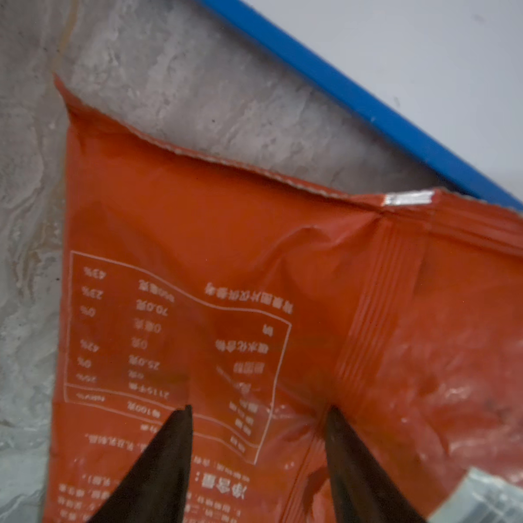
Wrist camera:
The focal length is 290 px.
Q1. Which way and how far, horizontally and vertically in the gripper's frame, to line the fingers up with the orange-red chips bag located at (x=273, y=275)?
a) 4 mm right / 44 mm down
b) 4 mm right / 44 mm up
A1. b

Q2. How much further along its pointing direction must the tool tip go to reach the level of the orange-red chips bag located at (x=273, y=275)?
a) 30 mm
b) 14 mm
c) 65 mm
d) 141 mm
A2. b

